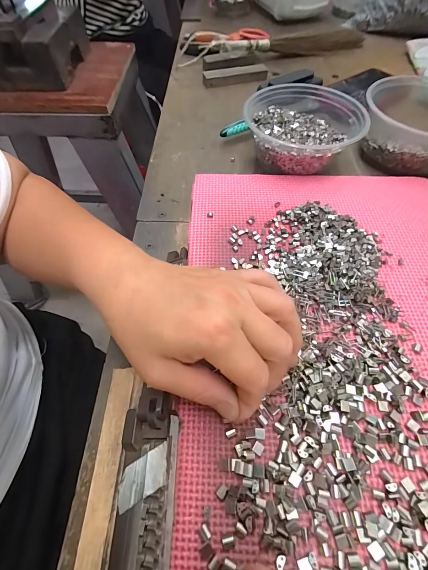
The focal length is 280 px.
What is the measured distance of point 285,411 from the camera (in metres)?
0.197

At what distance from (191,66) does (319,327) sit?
1.798ft

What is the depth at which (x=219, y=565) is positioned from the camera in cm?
16.0

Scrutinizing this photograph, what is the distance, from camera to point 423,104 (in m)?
0.446

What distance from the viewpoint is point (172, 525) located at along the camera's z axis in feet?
0.549

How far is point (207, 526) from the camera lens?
0.168m

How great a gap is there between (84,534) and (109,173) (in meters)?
0.600

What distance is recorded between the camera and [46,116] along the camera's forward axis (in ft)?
1.679

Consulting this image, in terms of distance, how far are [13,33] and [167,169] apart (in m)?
0.404

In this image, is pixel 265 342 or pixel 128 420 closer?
pixel 265 342

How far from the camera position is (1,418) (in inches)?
9.77

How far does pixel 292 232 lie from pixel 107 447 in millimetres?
236

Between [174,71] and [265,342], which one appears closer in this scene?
[265,342]

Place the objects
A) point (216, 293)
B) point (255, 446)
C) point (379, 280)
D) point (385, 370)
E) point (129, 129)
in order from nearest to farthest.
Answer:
point (216, 293) → point (255, 446) → point (385, 370) → point (379, 280) → point (129, 129)

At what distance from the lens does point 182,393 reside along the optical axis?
167 mm

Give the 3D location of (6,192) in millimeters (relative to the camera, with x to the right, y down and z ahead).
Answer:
(-177, -80, 230)

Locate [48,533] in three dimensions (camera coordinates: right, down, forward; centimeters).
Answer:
(-13.9, 20.7, 24.2)

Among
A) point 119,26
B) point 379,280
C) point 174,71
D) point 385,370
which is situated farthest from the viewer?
point 119,26

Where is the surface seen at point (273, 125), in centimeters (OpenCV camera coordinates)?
(7.1, -19.1, 32.5)

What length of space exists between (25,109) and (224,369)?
25.16 inches

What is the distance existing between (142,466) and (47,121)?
24.33 inches

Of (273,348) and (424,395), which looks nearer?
(273,348)

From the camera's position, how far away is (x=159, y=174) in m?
0.347
